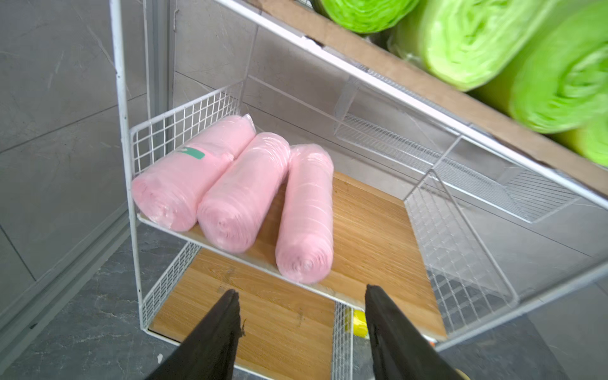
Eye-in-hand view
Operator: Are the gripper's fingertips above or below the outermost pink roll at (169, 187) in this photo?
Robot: below
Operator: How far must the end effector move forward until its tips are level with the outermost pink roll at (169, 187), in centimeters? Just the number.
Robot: 7
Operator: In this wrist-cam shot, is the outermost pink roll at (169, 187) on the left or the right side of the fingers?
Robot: left
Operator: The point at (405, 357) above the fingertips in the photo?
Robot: no
